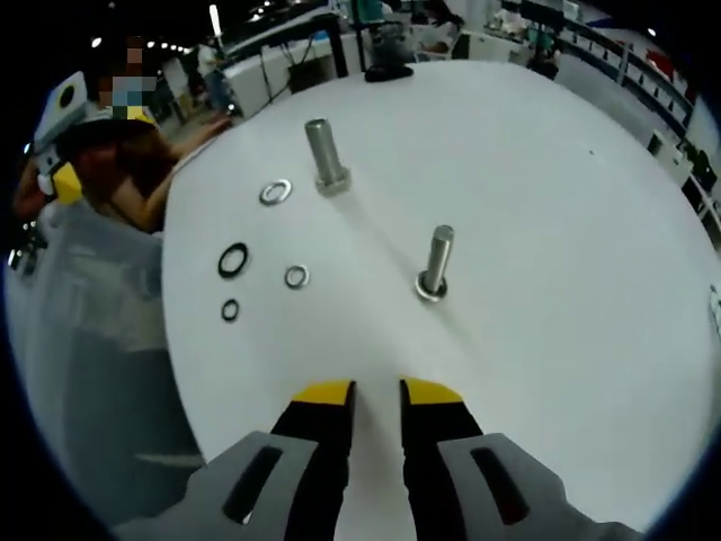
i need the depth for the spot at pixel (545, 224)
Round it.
0.16 metres

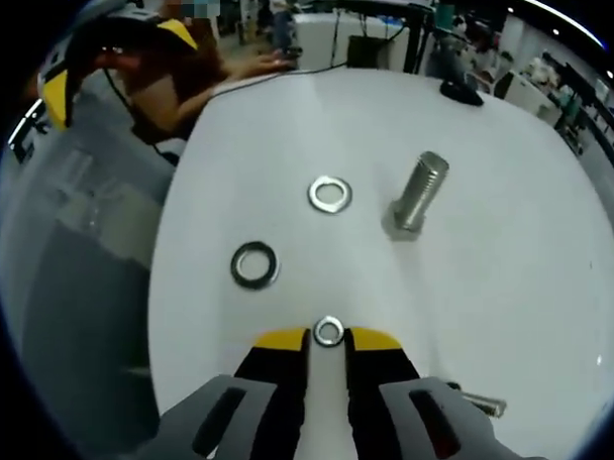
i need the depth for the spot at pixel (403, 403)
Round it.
0.04 metres

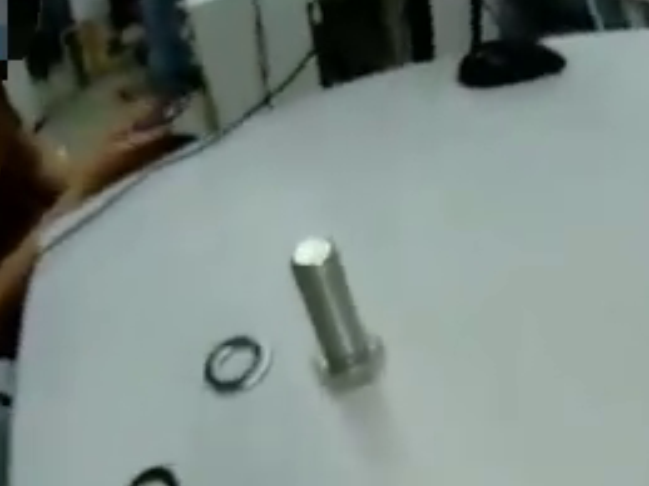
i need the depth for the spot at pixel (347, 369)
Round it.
0.23 metres

